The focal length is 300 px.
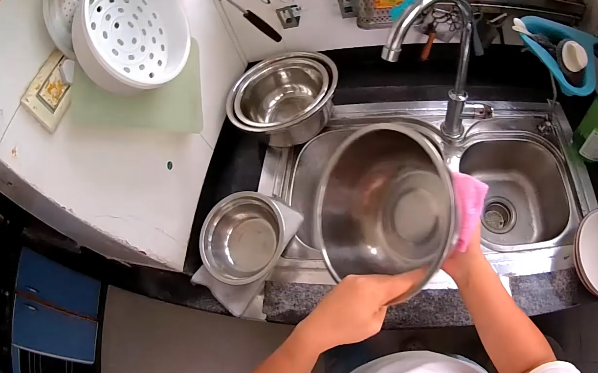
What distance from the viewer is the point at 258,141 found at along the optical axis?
854mm

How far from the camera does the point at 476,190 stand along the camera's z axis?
0.304 meters

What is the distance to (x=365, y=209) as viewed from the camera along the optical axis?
423mm

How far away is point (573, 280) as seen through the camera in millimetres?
387

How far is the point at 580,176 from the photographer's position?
1.529 feet

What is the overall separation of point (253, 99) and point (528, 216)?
0.798 m

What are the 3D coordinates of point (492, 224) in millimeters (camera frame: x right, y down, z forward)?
(540, 113, 715)

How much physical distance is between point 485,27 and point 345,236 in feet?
2.227

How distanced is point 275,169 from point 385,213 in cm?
36.1

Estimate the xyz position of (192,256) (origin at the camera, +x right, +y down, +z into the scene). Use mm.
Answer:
(-238, 151, 616)

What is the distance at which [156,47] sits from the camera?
1.426ft

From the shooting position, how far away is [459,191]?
30.3cm

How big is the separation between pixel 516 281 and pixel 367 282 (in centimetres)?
36.5

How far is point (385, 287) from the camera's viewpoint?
11.27 inches

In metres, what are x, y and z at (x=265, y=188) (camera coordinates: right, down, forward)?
(-0.079, 0.005, 0.699)

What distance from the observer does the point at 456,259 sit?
0.325 m
